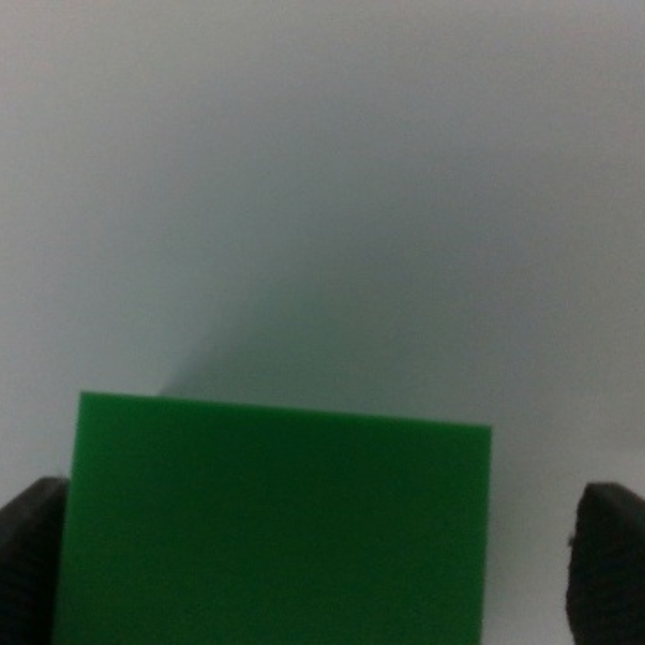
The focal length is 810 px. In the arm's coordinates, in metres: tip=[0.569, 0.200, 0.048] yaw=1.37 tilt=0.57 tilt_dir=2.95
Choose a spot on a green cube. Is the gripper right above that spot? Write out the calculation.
Green cube: pixel (283, 520)
Going straight down, the gripper lands at: (323, 545)
Offset right in the image ≈ -0.006 m
Offset up in the image ≈ 0.004 m
Image right, in the arm's axes = (cos(yaw), sin(yaw)) = (cos(1.37), sin(1.37)) = (0.199, 0.980)
Image up, in the arm's axes = (-sin(yaw), cos(yaw)) = (-0.980, 0.199)
Move = offset right × image right + offset up × image up = -0.006 × (0.199, 0.980) + 0.004 × (-0.980, 0.199) = (-0.005, -0.005) m
Target = tip + move = (0.569, 0.200) + (-0.005, -0.005) = (0.564, 0.195) m
Distance to move = √((-0.005)² + (-0.005)²) = 0.007 m
Lined up (within 0.02 m)? 0.007 < 0.02, so yes
